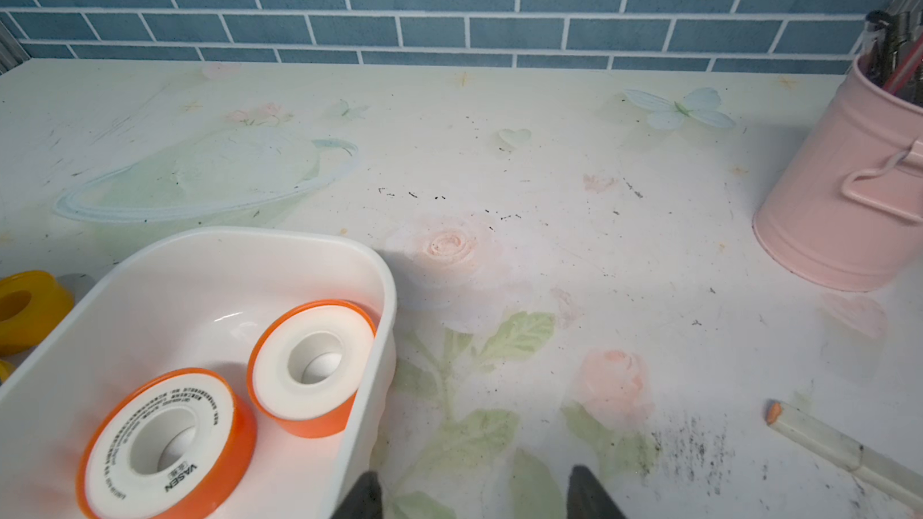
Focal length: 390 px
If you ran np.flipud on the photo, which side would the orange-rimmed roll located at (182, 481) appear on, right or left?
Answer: left
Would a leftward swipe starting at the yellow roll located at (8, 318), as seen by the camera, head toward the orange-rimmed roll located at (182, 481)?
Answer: no
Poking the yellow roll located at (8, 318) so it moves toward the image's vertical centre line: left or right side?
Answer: left
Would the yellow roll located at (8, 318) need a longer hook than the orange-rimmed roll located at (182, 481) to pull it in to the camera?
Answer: yes
